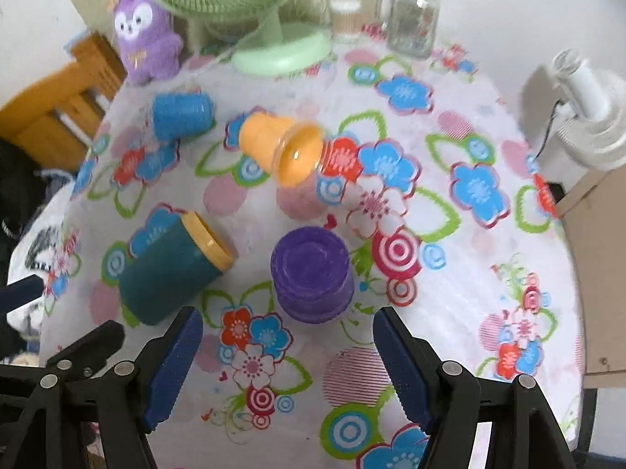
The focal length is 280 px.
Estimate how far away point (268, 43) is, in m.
0.386
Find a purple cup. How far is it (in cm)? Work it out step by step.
Location: (313, 275)
Opposite edges: (273, 284), (351, 266)
Apparent span = sqrt((351 - 273)^2 + (284 - 266)^2) = 80 px
Real span: about 5.2 cm
Depth = focal length * real span / apparent span = 280 * 5.2 / 80 = 18.2 cm
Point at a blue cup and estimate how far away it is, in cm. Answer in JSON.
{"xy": [182, 114], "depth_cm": 31.6}
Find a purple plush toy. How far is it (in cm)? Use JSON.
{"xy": [145, 34], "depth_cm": 34.9}
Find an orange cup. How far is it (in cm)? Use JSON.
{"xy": [283, 146], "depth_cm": 24.2}
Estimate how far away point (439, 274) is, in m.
0.239
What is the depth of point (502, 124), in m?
0.292
